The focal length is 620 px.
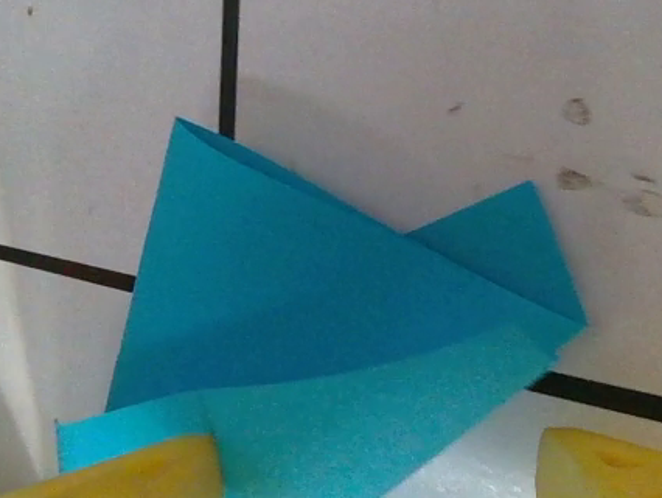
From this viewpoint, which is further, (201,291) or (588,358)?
(201,291)

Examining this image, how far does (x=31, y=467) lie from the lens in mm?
163

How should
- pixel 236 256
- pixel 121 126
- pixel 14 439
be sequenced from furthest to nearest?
pixel 14 439
pixel 121 126
pixel 236 256

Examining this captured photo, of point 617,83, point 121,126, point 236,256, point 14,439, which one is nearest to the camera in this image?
point 617,83

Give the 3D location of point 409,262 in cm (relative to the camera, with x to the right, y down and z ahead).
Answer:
(1.2, 0.2, 9.6)

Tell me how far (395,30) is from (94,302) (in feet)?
0.298

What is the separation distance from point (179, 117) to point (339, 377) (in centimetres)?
5.6

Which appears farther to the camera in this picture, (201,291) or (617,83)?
(201,291)

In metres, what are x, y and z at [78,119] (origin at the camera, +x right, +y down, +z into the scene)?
(-0.055, -0.028, 0.135)

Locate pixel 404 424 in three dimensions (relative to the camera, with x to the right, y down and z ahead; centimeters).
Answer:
(1.2, 2.7, 9.6)

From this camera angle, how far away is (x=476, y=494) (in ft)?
0.338

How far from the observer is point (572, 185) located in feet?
0.289

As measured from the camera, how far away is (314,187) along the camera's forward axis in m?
0.107

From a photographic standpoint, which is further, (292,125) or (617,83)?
(292,125)

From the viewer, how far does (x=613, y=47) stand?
0.271ft

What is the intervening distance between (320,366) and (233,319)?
0.73 inches

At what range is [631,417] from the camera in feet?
0.292

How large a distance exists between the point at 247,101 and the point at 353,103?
22 millimetres

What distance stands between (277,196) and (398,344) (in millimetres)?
32

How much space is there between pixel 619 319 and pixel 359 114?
0.052 meters

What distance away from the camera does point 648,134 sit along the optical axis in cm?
8.2

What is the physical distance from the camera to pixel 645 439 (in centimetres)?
8.8

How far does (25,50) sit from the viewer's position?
0.459 feet
